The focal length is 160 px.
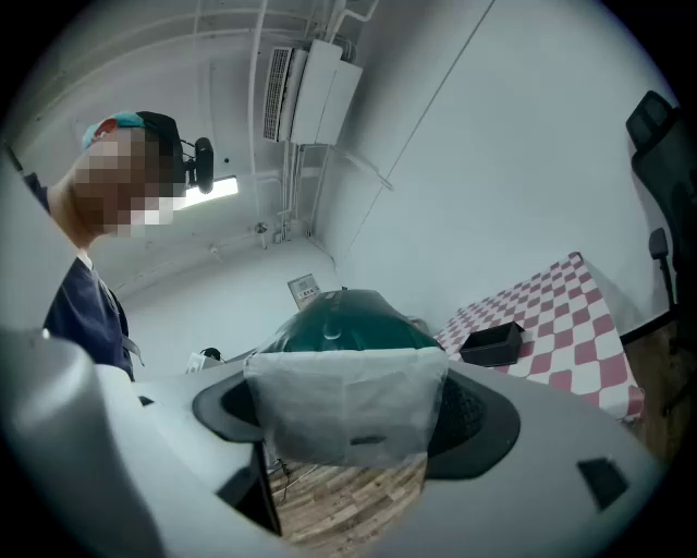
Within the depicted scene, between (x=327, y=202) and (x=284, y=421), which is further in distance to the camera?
(x=327, y=202)

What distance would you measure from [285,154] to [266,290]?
1928 mm

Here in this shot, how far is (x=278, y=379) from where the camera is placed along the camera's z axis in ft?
0.228

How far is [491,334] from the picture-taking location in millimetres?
515

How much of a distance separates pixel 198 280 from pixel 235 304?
2.557 feet

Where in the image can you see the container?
(492, 343)

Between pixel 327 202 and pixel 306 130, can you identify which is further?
pixel 327 202

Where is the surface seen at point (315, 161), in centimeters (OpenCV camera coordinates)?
(-46.1, -161.6, 201.2)

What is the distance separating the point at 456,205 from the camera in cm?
102.6

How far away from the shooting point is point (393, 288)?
1.934 meters

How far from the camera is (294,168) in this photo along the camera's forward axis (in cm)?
178.1

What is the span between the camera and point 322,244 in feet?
9.991

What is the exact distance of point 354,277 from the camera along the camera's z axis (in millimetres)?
2591

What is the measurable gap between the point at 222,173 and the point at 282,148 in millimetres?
798

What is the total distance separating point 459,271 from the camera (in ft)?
3.935

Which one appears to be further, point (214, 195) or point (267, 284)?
point (267, 284)

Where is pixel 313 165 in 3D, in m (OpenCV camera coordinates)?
(-0.493, -1.574, 2.029)

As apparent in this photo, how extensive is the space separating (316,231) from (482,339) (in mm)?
2960
